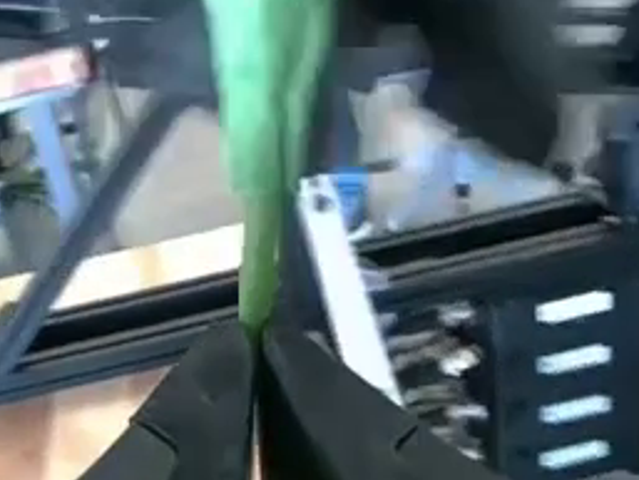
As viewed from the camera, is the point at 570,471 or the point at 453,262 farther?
the point at 570,471

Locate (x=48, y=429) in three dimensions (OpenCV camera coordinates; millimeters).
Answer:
(-170, 119, 489)

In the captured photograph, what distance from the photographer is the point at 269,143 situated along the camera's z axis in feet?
0.346

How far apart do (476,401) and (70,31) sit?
1.623ft

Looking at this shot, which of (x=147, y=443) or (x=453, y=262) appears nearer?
(x=147, y=443)

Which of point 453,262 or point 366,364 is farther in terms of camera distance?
point 453,262

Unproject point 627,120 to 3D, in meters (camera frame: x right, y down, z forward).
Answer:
(0.193, -0.077, 0.550)

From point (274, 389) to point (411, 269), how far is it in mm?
487

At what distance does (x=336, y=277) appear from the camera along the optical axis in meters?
0.487

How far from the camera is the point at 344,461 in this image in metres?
0.070

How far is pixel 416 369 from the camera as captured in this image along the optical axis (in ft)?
1.925

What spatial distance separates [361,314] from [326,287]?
26 mm

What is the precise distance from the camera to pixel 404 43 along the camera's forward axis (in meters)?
0.184

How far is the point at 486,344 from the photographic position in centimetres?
57.6

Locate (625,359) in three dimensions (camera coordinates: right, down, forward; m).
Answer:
(0.208, 0.082, 0.601)

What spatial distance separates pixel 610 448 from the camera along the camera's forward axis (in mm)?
631

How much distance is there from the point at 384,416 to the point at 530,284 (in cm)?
50.5

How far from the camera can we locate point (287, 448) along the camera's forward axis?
84 millimetres

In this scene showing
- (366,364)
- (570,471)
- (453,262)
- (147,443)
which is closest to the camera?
(147,443)

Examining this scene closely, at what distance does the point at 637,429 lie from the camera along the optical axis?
2.061 feet

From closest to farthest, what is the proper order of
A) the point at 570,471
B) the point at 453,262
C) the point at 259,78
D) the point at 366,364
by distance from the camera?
the point at 259,78 → the point at 366,364 → the point at 453,262 → the point at 570,471

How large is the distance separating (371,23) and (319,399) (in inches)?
4.77

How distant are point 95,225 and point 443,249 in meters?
0.250
